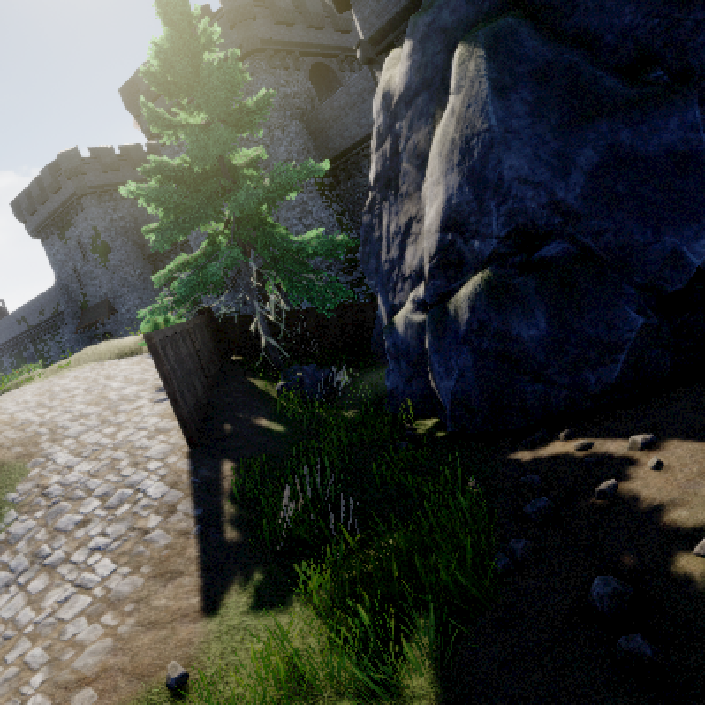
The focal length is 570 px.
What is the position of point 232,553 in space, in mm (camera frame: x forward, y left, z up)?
(6593, 1419, -2337)

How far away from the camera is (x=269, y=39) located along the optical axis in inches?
1087

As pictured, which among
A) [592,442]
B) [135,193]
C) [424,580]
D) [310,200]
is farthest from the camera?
[310,200]

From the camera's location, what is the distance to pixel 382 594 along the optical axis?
5.52 meters

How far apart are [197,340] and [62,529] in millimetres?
5299

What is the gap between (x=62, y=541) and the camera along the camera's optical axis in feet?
24.4

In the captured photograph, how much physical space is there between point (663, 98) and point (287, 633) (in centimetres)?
825

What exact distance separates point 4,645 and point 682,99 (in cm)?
1068

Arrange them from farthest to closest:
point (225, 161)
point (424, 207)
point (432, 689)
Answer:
1. point (225, 161)
2. point (424, 207)
3. point (432, 689)

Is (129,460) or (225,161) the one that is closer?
(129,460)

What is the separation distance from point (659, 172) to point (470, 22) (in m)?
4.98

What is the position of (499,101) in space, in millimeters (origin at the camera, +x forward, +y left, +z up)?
(8628, -2208, 3834)

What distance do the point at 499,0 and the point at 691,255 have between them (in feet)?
19.7

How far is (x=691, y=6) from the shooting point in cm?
810

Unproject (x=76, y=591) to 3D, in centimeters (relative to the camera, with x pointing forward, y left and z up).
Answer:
(642, 318, -273)

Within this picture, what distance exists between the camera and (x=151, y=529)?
23.7ft

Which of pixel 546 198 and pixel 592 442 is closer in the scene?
pixel 592 442

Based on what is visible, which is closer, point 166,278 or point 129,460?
point 129,460

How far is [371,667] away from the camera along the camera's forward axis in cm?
431

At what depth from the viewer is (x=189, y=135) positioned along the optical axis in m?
12.2

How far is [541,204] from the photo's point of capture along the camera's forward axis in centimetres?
805

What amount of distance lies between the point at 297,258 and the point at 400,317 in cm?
541

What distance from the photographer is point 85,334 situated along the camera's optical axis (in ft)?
153
